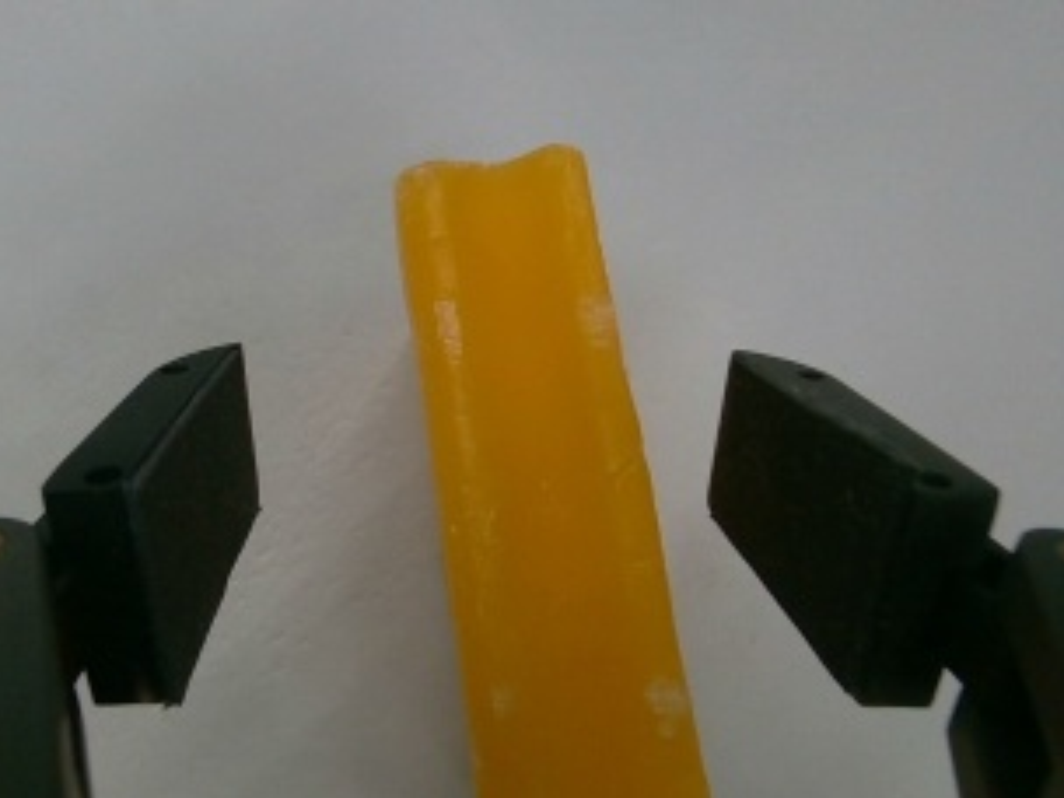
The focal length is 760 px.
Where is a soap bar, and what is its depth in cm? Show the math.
Location: (586, 750)
Opposite edges: (441, 518), (649, 488)
Size in the image = √((649 − 441)² + (518 − 488)²) = 210 px
Actual size ≈ 2.8 cm
Depth = focal length × actual size / size in the image = 760 × 2.8 / 210 = 10.1 cm
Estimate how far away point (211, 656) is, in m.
0.159
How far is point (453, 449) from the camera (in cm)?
10.5
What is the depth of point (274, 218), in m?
0.183
